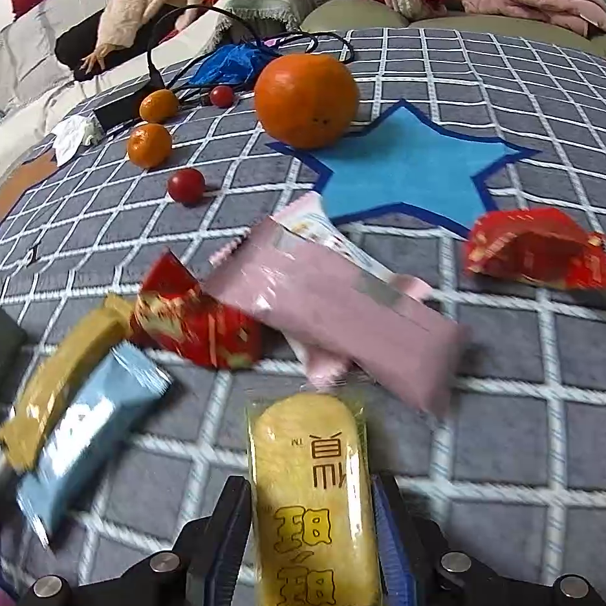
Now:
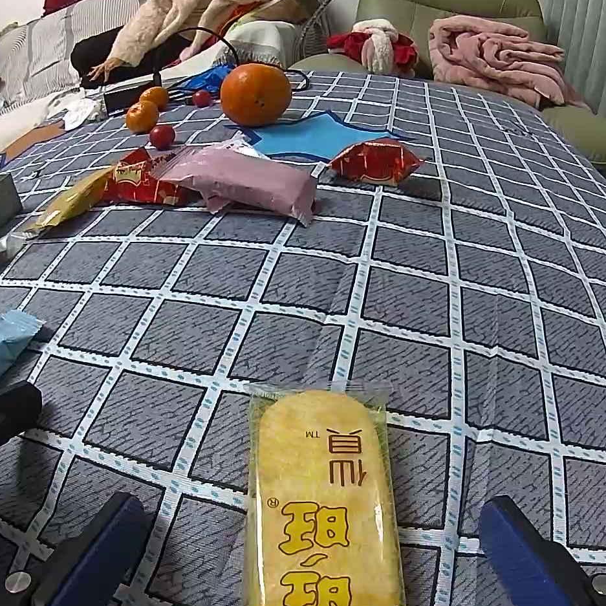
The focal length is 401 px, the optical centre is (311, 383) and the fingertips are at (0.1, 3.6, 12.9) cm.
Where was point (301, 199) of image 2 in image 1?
[444, 374]
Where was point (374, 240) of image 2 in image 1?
[565, 437]
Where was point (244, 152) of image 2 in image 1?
[338, 250]
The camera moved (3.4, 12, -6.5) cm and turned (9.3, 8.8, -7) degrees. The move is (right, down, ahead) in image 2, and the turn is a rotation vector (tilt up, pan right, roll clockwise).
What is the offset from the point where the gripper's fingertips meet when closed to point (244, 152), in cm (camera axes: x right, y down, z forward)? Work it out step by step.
Match in image 1: (338, 250)
Lens distortion: too large to triangulate
Depth by eye: about 21.6 cm
Right of the camera: about -4.1 cm
Down from the camera: about -14.3 cm
From the fingertips = (right, down, depth) - fingertips = (-4.1, -14.3, 21.6) - (0.1, 3.6, 12.9) = (-4.2, -17.9, 8.7) cm
Is that point where the fingertips would close? no
